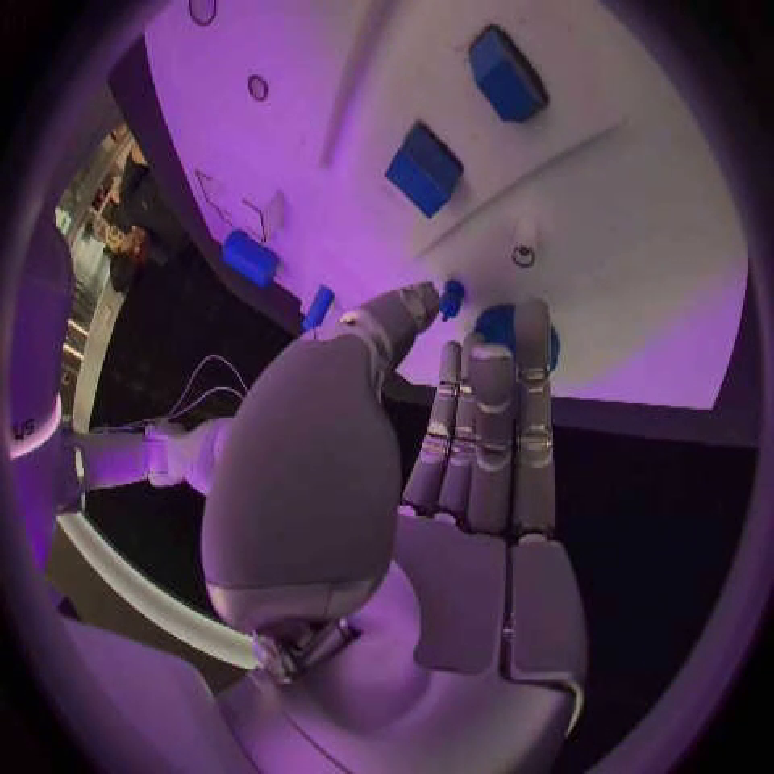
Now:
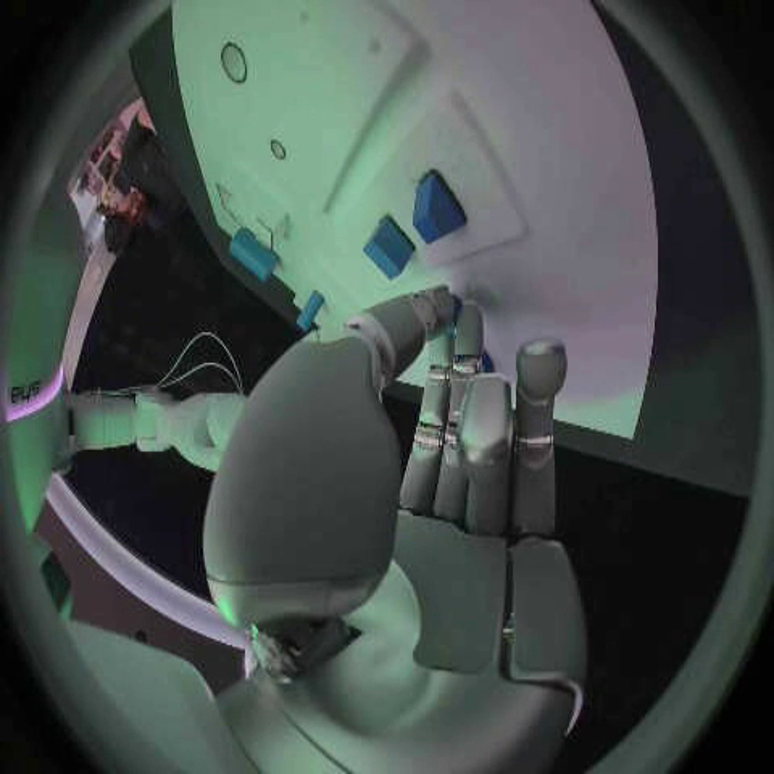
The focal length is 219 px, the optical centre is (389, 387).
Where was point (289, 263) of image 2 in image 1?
[290, 261]
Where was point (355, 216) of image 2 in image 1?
[367, 152]
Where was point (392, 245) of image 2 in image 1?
[430, 164]
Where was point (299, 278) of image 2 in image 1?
[303, 276]
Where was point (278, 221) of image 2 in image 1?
[268, 199]
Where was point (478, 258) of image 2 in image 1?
[553, 175]
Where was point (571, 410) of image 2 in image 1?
[645, 386]
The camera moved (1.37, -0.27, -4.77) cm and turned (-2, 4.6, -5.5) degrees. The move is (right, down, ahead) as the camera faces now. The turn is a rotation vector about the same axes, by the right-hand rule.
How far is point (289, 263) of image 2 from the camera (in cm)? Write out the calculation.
Match in image 1: (290, 261)
Lens distortion: too large to triangulate
Depth by eye ≈ 24.0 cm
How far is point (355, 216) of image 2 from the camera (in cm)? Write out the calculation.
Match in image 1: (367, 152)
Lens distortion: too large to triangulate
Depth by eye ≈ 12.2 cm
